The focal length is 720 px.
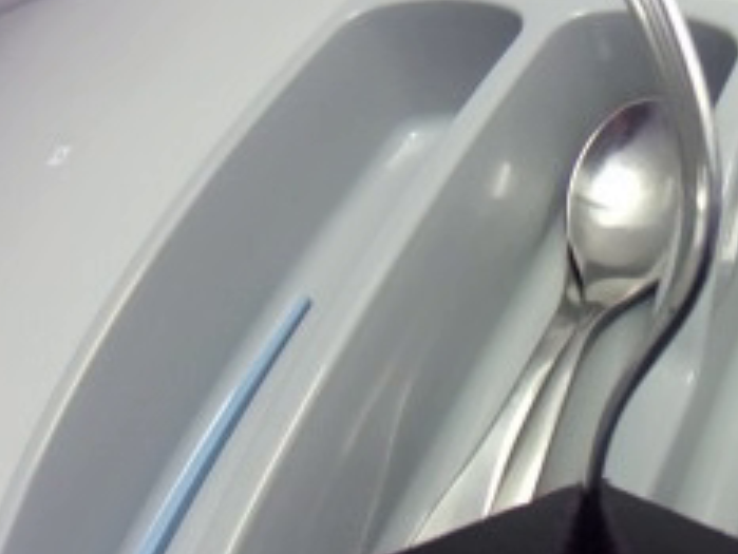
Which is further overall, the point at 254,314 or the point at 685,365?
the point at 254,314

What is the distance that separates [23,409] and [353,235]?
173mm

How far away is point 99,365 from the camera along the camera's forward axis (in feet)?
0.674

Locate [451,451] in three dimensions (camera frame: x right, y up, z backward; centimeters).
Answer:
(2.1, -4.6, -18.8)

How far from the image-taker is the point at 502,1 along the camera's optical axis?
8.42 inches

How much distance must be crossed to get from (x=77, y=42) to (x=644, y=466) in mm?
614

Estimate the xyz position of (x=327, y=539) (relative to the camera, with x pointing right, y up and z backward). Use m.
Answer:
(-0.012, -0.062, -0.165)

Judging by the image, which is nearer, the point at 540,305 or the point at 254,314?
the point at 540,305

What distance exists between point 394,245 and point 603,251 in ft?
0.208

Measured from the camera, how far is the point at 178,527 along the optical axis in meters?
0.216

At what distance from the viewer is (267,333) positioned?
24.5cm

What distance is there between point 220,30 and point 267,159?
24.4 cm

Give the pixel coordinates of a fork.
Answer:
(676, 39)

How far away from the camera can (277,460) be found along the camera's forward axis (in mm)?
150

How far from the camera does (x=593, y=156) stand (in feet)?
0.661

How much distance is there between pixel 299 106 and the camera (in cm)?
24.3

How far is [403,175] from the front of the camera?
267 mm

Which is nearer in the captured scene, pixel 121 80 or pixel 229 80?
pixel 229 80
